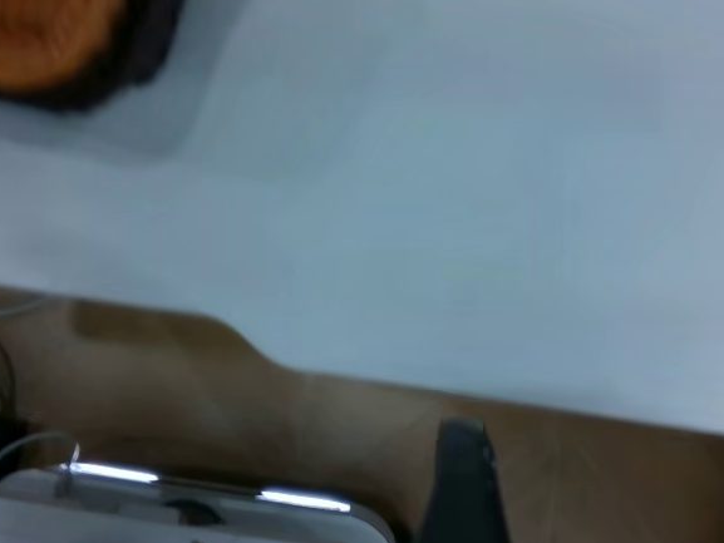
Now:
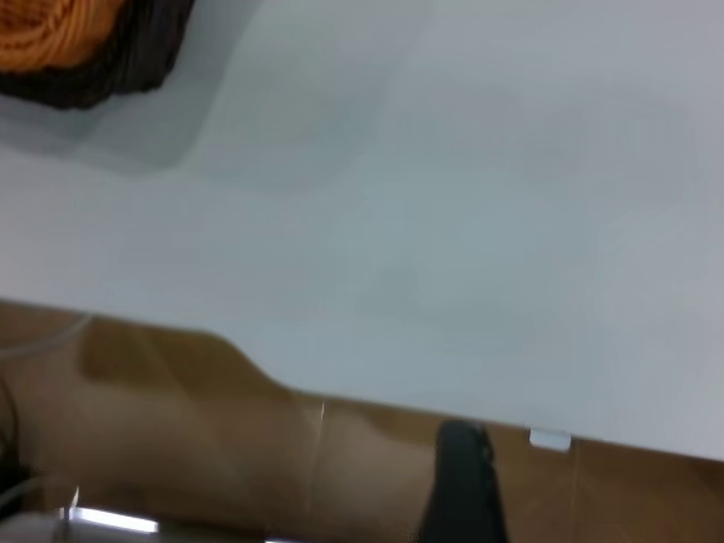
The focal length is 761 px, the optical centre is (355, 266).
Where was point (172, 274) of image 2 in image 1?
[172, 263]
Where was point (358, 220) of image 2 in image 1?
[348, 210]
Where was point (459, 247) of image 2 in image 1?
[445, 236]
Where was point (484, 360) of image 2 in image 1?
[469, 342]
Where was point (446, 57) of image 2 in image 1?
[431, 50]
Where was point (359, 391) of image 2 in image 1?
[352, 373]
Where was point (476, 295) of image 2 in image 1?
[461, 281]
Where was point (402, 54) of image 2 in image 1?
[389, 48]
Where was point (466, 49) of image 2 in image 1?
[451, 42]
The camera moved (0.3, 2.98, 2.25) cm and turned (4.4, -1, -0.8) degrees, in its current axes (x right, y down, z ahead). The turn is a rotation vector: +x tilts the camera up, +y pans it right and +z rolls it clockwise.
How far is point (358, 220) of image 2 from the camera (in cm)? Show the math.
In image 1: (348, 210)
Lens distortion: small
Corrected for the turn = (348, 210) rotated by (-4.4, 1, 0.8) degrees = (362, 269)
Disparity in y = 269 - 220 = 49 px
Pixels from centre = 269 - 266 = 3 px
Depth = (focal length × move down - pixels from centre × move ahead) / disparity = (761 × 2.98 - 3 × 2.25) / 49 = (2267.78 - 6.75) / 49 = 2261.03 / 49 = 46.1 cm
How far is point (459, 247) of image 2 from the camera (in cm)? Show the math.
In image 1: (445, 236)
Lens distortion: small
Corrected for the turn = (445, 236) rotated by (-4.4, 1, 0.8) degrees = (459, 296)
Disparity in y = 296 - 247 = 49 px
Pixels from centre = 296 - 266 = 30 px
Depth = (focal length × move down - pixels from centre × move ahead) / disparity = (761 × 2.98 - 30 × 2.25) / 49 = (2267.78 - 67.5) / 49 = 2200.28 / 49 = 44.9 cm
